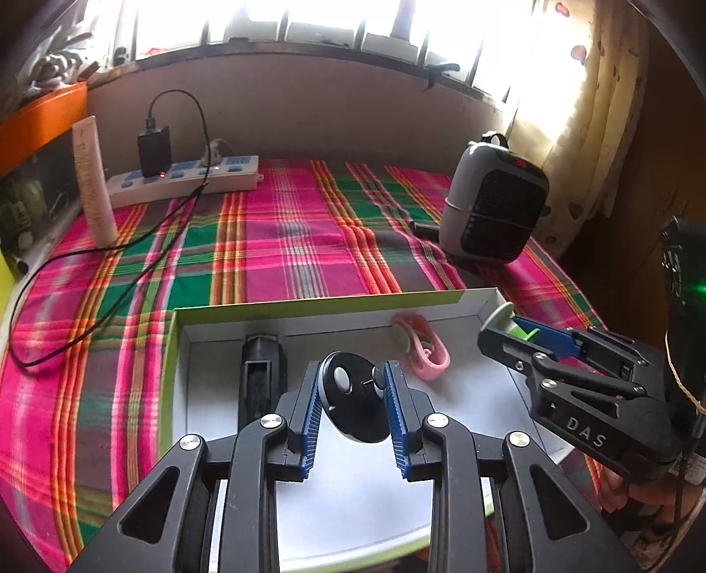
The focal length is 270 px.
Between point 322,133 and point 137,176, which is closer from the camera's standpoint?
point 137,176

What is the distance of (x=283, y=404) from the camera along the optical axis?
0.278 ft

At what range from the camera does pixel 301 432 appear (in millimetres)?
71

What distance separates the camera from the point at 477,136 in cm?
52.2

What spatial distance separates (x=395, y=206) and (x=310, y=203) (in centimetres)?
11.8

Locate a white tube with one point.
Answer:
(94, 180)

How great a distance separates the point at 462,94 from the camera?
442 millimetres

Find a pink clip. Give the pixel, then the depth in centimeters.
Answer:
(422,353), 17.0 centimeters

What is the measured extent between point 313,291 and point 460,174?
0.591ft

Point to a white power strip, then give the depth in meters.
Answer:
(185, 179), 0.276 meters

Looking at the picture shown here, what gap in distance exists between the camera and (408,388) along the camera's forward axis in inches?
3.69

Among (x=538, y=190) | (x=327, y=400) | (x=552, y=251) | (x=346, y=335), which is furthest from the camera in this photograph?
(x=552, y=251)

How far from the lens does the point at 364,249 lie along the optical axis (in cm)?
26.7

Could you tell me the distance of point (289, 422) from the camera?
0.248 ft

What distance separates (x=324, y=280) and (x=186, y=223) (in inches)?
6.82

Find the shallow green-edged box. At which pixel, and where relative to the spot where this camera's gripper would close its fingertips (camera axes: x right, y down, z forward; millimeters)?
(309, 306), offset (-26, -30, 36)

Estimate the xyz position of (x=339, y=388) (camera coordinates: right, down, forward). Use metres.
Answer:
(-0.005, 0.034, 0.099)

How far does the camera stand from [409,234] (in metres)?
0.31

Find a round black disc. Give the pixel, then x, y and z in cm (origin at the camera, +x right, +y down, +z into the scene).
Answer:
(353, 405), at (0.0, 4.1, 10.0)

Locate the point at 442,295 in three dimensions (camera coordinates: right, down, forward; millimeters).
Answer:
(66, -3, 193)

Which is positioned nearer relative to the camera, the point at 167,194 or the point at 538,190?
the point at 538,190

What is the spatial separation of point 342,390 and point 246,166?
330 millimetres
